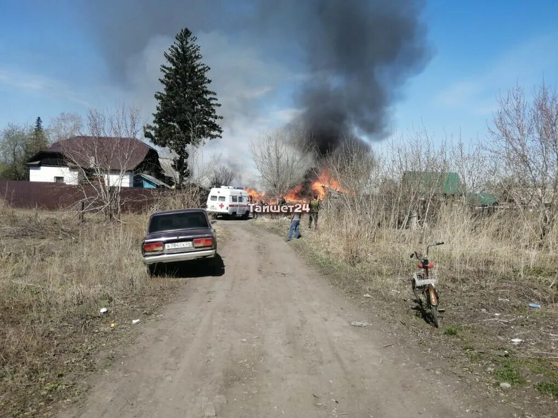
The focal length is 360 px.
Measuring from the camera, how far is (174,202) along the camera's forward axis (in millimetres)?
17547

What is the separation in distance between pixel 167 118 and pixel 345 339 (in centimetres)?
3045

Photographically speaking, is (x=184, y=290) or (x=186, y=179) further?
(x=186, y=179)

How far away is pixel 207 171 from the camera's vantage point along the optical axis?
25.1 metres

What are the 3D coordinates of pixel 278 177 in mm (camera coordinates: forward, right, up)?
(29297, -23, 2567)

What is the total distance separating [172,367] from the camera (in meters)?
4.13

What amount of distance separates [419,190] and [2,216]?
695 inches

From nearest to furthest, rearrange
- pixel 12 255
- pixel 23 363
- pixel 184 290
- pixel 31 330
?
pixel 23 363 → pixel 31 330 → pixel 184 290 → pixel 12 255

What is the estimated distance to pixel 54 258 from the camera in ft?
32.6

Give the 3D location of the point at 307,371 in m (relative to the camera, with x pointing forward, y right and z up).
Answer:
(4.04, 0.33, -1.85)

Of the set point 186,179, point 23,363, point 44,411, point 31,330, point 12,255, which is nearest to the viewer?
point 44,411

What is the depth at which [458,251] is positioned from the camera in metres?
8.55

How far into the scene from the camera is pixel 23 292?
22.1 ft

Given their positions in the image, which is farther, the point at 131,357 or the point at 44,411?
the point at 131,357

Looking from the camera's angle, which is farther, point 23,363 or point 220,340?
point 220,340

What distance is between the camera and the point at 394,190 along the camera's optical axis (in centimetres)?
1288

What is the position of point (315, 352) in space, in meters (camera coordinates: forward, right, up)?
(4.57, 0.47, -1.85)

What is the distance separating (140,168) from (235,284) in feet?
72.6

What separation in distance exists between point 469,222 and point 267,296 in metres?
6.69

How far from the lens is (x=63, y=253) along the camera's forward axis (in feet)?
36.0

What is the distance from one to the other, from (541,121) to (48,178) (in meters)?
37.4

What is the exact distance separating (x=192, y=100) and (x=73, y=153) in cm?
1612

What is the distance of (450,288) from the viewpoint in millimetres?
7277
